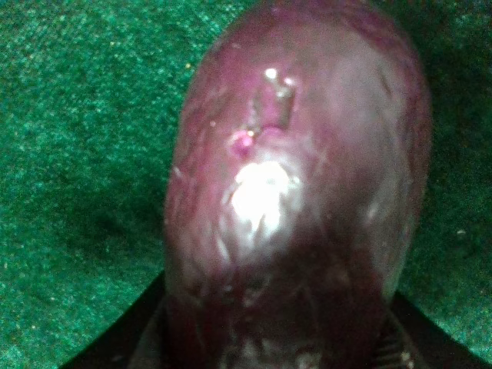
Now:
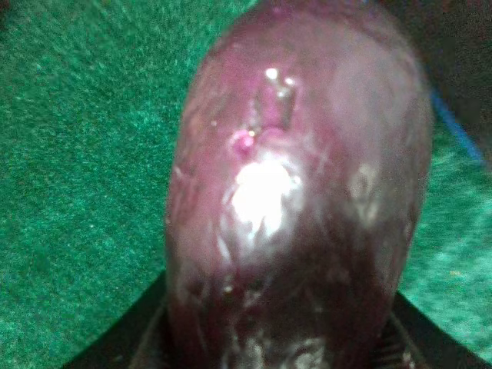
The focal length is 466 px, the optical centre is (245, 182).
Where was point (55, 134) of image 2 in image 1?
out of view
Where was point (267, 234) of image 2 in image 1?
moved
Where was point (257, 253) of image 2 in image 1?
moved
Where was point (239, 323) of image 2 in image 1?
moved
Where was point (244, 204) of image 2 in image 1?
moved
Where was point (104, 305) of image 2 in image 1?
out of view
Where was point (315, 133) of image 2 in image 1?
moved
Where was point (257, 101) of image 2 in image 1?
moved
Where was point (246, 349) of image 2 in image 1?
moved
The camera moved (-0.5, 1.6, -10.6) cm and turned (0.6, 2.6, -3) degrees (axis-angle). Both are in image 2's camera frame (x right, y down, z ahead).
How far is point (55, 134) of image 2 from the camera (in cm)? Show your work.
Match in image 1: out of view, so can't triangulate
Depth ~ 22.1 cm
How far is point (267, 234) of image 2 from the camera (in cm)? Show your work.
Match in image 1: it moved, so can't triangulate
Depth ~ 7.2 cm
